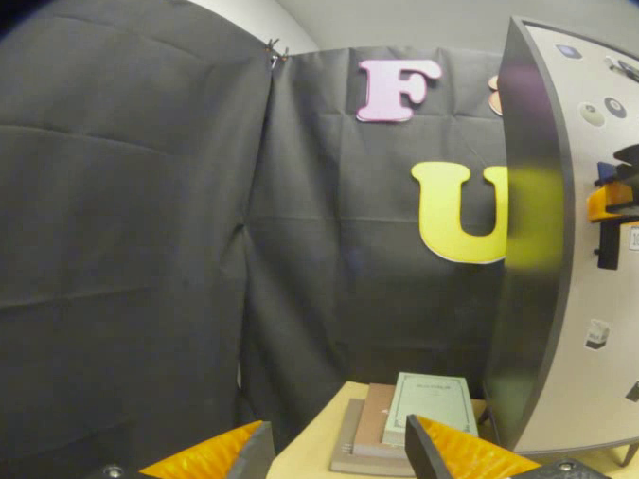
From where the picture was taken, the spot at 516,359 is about 40 centimetres away.
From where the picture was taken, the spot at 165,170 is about 74 centimetres away.
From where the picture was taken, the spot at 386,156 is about 90 centimetres away.
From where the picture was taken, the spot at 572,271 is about 28 centimetres away.
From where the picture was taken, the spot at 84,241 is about 55 centimetres away.
